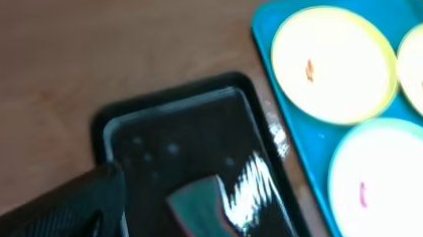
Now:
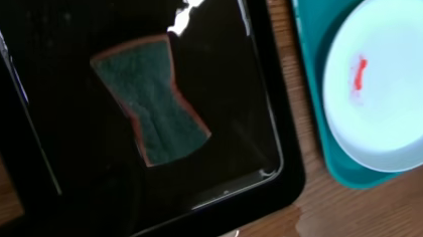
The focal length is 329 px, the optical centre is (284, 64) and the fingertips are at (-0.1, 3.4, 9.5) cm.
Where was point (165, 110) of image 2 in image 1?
[215, 231]
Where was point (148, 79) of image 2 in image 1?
[204, 207]
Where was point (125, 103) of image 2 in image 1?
[187, 227]
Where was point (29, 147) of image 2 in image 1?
out of view
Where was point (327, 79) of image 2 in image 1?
[333, 193]
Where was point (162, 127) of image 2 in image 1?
out of view
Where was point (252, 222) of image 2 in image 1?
out of view
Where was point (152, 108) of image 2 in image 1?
[206, 229]
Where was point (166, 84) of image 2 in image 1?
[216, 211]
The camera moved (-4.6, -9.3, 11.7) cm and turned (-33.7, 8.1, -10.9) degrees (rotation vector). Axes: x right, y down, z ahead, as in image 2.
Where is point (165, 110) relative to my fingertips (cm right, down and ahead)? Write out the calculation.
In image 1: (215, 231)
Lens distortion: small
Without the rotation = (215, 231) rotated by (33.7, -8.1, 10.9) degrees = (162, 9)
Parallax in y = 9 - 110 = -101 px
Pixels from centre = 9 - 64 = -55 px
Depth = (focal length * move down - pixels from centre * move ahead) / parallax = (329 * (-9.3) - (-55) * 11.7) / (-101) = (-3059.7 - (-643.5)) / (-101) = -2416.2 / (-101) = 23.9 cm
Right of the camera = (x - centre x) * depth / focal length = (165 - 284) * 23.9 / 329 = -8.6 cm
Down from the camera = (y - centre y) * depth / focal length = (110 - 64) * 23.9 / 329 = 3.3 cm
Offset = (right, down, depth) - fingertips = (-8.6, 3.3, 23.9) - (-0.1, 3.4, 9.5) = (-8.5, -0.1, 14.4) cm
Would closing now pinch that exact spot? no
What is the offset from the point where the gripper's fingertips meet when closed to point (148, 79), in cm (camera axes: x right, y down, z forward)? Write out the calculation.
In image 1: (204, 207)
Lens distortion: small
Without the rotation = (204, 207) rotated by (33.7, -8.1, 10.9) degrees = (151, -15)
Parallax in y = -15 - 79 = -94 px
Pixels from centre = -15 - 64 = -79 px
Depth = (focal length * move down - pixels from centre * move ahead) / parallax = (329 * (-9.3) - (-79) * 11.7) / (-94) = (-3059.7 - (-924.3)) / (-94) = -2135.4 / (-94) = 22.7 cm
Right of the camera = (x - centre x) * depth / focal length = (148 - 284) * 22.7 / 329 = -9.4 cm
Down from the camera = (y - centre y) * depth / focal length = (79 - 64) * 22.7 / 329 = 1.0 cm
Offset = (right, down, depth) - fingertips = (-9.4, 1.0, 22.7) - (-0.1, 3.4, 9.5) = (-9.3, -2.4, 13.2) cm
Would closing now pinch that exact spot? no
